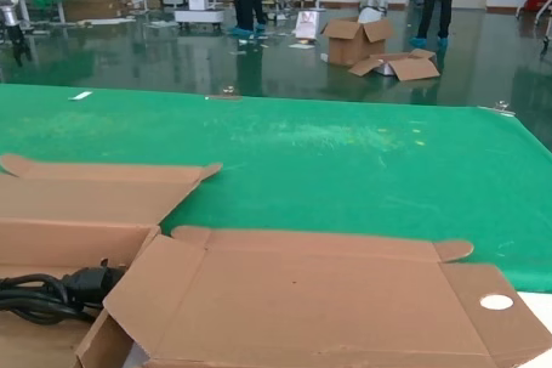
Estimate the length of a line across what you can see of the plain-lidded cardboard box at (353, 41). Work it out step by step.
True size ≈ 44.7 cm
Opposite edges: (329, 41), (385, 41)
Size in pixels = 385 - 329 = 56 px
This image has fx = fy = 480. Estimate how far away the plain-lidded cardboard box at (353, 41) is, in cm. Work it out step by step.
Distance from the camera = focal length · true size / size in pixels = 480 · 44.7 / 56 = 383.1 cm
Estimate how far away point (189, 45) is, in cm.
478.2
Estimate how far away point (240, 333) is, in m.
0.341
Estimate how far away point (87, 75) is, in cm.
369.1
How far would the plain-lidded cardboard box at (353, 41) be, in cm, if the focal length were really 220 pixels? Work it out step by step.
Distance from the camera = focal length · true size / size in pixels = 220 · 44.7 / 56 = 175.6 cm
